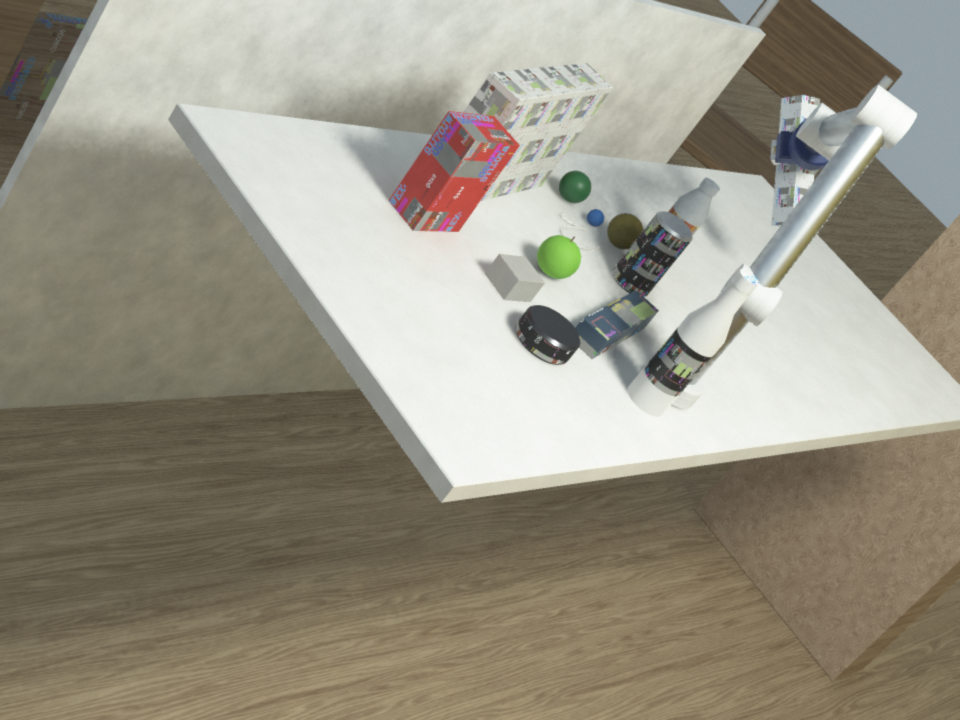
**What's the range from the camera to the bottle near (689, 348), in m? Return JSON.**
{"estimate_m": 2.06}

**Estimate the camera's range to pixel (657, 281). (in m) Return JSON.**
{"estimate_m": 2.37}

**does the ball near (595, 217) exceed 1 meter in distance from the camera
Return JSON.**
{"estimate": true}

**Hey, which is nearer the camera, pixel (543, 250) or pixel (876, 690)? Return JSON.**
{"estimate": "pixel (543, 250)"}

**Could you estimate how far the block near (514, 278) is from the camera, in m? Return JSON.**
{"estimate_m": 2.11}

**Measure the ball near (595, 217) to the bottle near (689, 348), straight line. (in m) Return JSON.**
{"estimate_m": 0.46}

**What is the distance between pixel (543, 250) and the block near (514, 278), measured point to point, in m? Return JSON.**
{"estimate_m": 0.14}

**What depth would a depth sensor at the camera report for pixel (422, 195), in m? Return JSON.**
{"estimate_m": 2.11}

